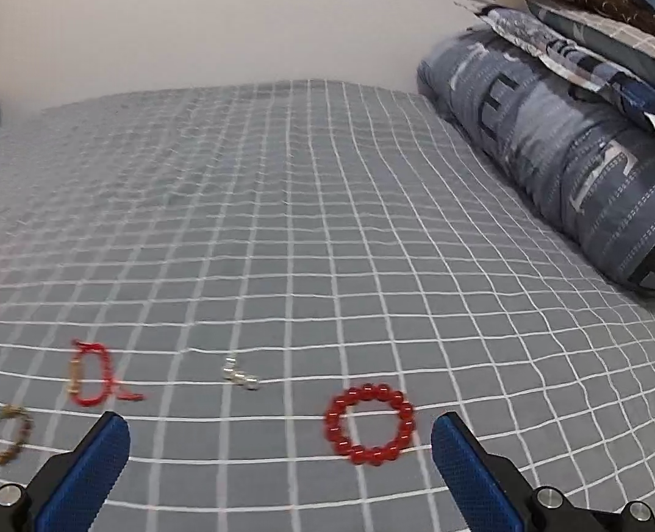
### What distance is there between the sheet at [275, 191] and the folded blue quilt at [580, 161]? Use a full sentence.
The vector from the sheet at [275, 191] to the folded blue quilt at [580, 161] has a length of 0.519m.

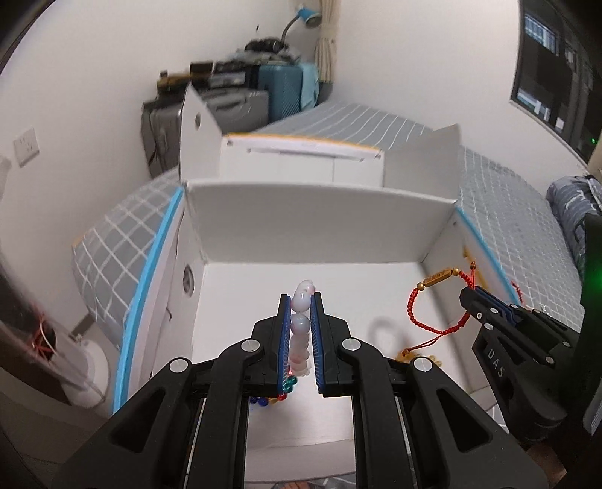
### What distance is there between the point at [219, 212] and the point at [238, 322]? Use a full sentence.
The vector from the point at [219, 212] to the point at [238, 322] has a length of 0.121m.

